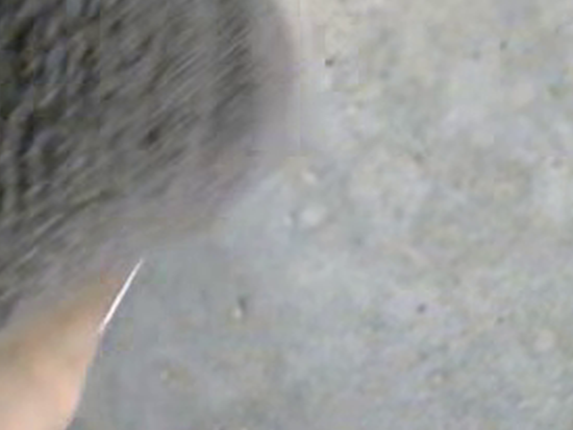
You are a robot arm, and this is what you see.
(1) which is deeper the surface at (367,378) or the surface at (478,3)
A. the surface at (478,3)
B. the surface at (367,378)
Solution: B. the surface at (367,378)
(2) Is it the case that the surface at (511,78) lies farther from the camera than the surface at (334,337)?
A. No
B. Yes
Solution: A. No
(3) From where this photo was taken, how far away is the surface at (290,184)?
A. 1094 mm
B. 586 mm
Solution: B. 586 mm
(4) Depth of the surface at (328,34) from the viewer?
A. 99 mm
B. 540 mm
C. 174 mm
D. 307 mm
Solution: B. 540 mm
(5) Estimate depth: the surface at (540,151).
A. 1163 mm
B. 558 mm
Solution: B. 558 mm
(6) In three-dimensional space, how far apart are the surface at (511,78) and the surface at (334,337)?
A. 230 mm
B. 121 mm
Solution: A. 230 mm
